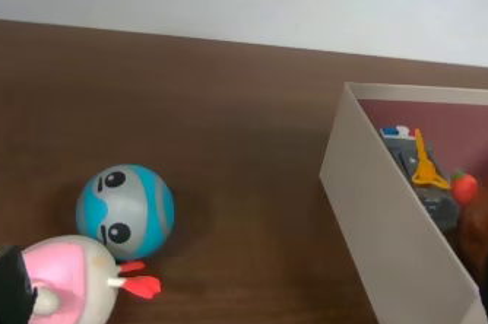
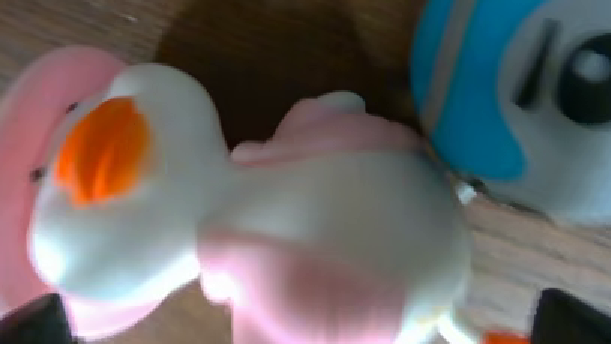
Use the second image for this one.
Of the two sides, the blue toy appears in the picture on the right.
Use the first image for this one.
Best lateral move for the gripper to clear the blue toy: right.
